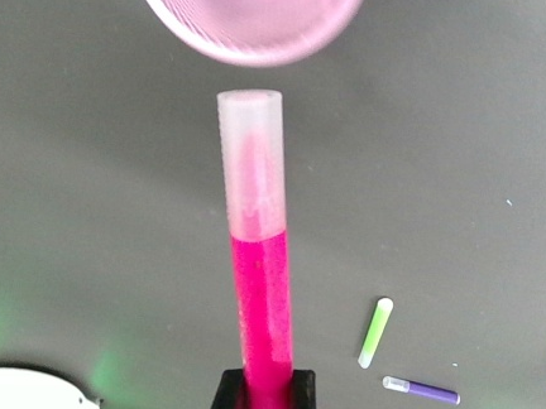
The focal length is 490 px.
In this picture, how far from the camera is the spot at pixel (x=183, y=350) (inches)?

The depth is 22.3 in.

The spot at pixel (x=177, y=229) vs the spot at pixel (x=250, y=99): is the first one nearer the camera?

no

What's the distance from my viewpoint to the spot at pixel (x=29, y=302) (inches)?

Roughly 19.7 in from the viewpoint.

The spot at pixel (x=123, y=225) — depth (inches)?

16.7 in, roughly.

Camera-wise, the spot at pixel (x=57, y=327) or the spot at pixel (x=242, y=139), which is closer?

Should be the spot at pixel (x=242, y=139).

